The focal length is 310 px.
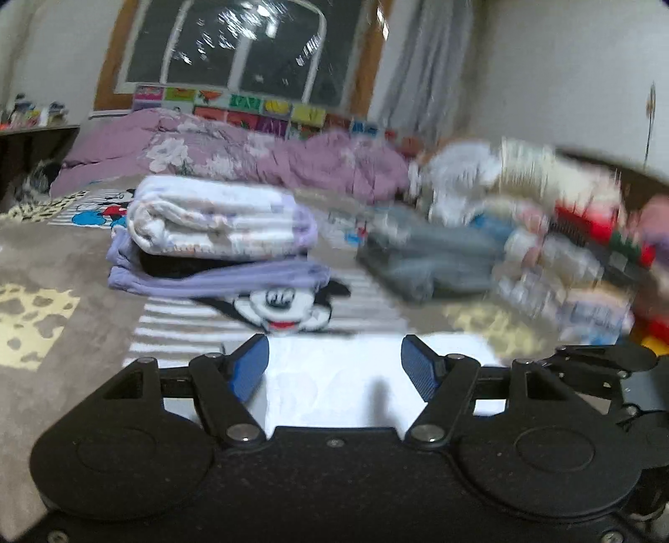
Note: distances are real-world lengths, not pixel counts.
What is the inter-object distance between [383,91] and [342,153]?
54.7 cm

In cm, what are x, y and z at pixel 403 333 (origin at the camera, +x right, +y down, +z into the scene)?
(7.6, 7.3, 33.8)

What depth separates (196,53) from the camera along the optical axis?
115.8 centimetres

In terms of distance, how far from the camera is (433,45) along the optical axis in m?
1.465

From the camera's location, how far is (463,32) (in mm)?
1452

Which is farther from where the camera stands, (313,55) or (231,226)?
(313,55)

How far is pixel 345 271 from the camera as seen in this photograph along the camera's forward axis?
1.552 feet

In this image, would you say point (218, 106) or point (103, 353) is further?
point (218, 106)

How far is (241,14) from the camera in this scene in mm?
1147

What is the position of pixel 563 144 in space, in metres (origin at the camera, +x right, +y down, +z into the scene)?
(1.159, -0.633, 1.176)

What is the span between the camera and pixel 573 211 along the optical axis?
1.464 feet

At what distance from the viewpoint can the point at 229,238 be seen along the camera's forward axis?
0.334 meters

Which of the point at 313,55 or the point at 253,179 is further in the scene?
the point at 313,55

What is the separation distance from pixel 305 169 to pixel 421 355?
1268 mm

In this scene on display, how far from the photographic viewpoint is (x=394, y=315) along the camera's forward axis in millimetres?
375

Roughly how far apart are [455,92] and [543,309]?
1778mm

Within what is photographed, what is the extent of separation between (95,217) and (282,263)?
1.399ft

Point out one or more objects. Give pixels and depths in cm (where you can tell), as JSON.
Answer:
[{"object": "white garment", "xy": [334, 384]}, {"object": "purple quilt", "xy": [251, 158], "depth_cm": 118.5}, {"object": "Mickey Mouse blanket", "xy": [62, 268]}]
